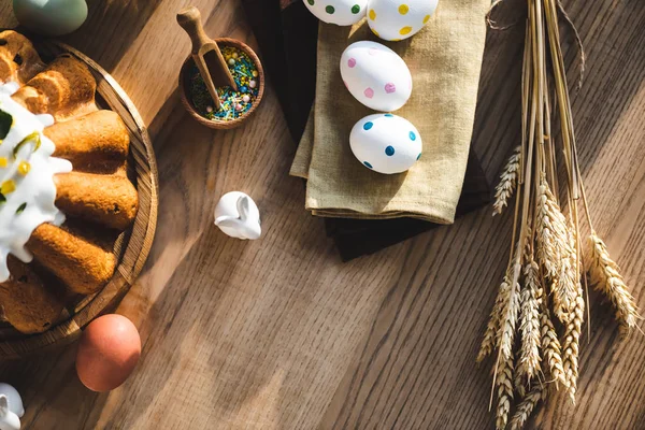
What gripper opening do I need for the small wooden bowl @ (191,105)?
6.8 centimetres
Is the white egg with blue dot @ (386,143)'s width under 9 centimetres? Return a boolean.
true
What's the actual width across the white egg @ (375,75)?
4.4 centimetres
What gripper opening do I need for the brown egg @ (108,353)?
4.5 centimetres
